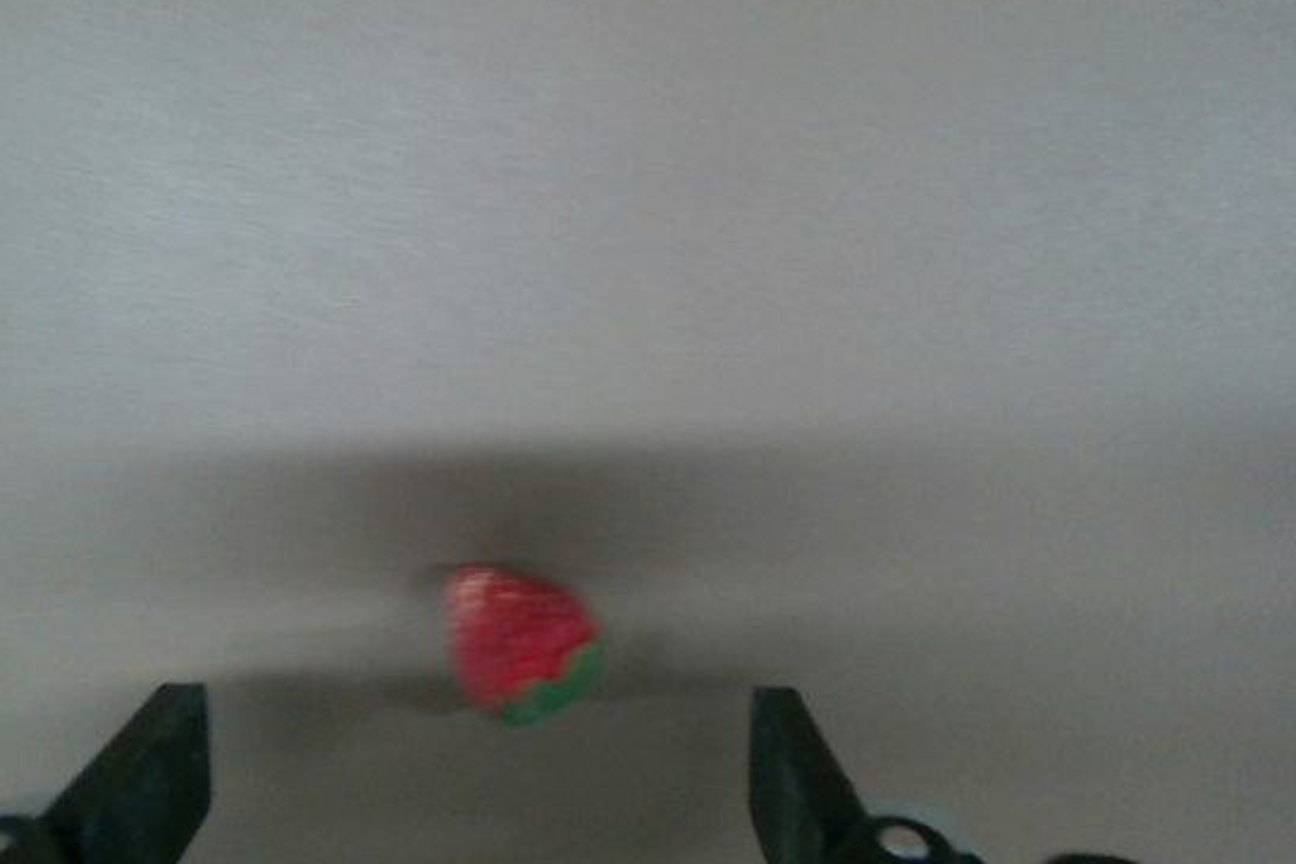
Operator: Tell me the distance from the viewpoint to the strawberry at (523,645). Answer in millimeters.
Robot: 195 millimeters.
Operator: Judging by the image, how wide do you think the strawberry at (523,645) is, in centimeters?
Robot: 3.2 centimeters.
